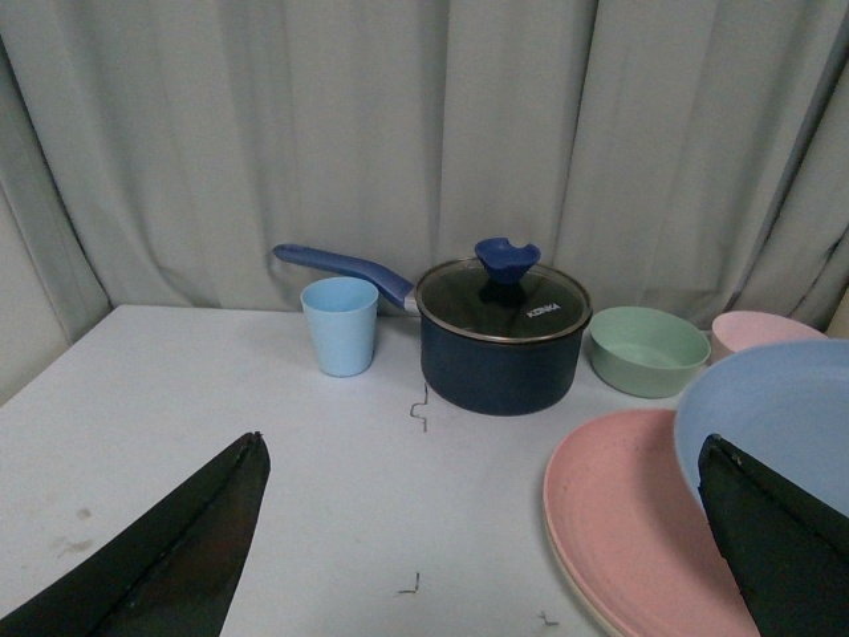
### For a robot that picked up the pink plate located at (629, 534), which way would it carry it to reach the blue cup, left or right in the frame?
Left

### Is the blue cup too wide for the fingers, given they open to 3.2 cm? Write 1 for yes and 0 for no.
1

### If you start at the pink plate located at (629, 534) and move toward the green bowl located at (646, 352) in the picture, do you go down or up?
Up

